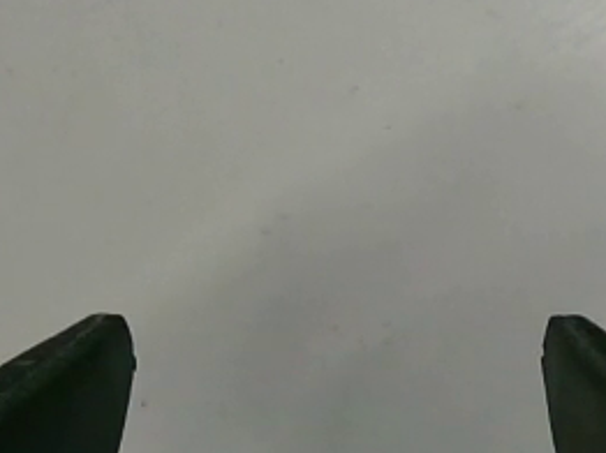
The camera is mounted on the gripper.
Q: 20 cm: is the point at (438, 310) farther than that from the camera? Write 1 for yes and 0 for no.
A: 1
Q: 20 cm: is the point at (33, 158) farther than that from the camera? Write 1 for yes and 0 for no.
A: 1
Q: 25 cm: is the point at (220, 68) farther than that from the camera? Write 1 for yes and 0 for no.
A: 1
Q: 10 cm: is the point at (560, 162) farther than that from the camera? Write 1 for yes and 0 for no.
A: 1
Q: 27 cm: is the point at (45, 364) farther than that from the camera? Write 1 for yes and 0 for no.
A: 0
Q: 50 cm: is the point at (269, 114) farther than that from the camera? Write 1 for yes and 0 for no.
A: 0
Q: Could you estimate how far the point at (250, 181) is from the camera? Use a full sentence.
A: By my estimate, the point at (250, 181) is 32.7 cm from the camera.
Q: Estimate the distance that separates the point at (250, 181) and the point at (560, 162). Use a full sentence.
A: Measured point to point, the point at (250, 181) and the point at (560, 162) are 10.9 cm apart.
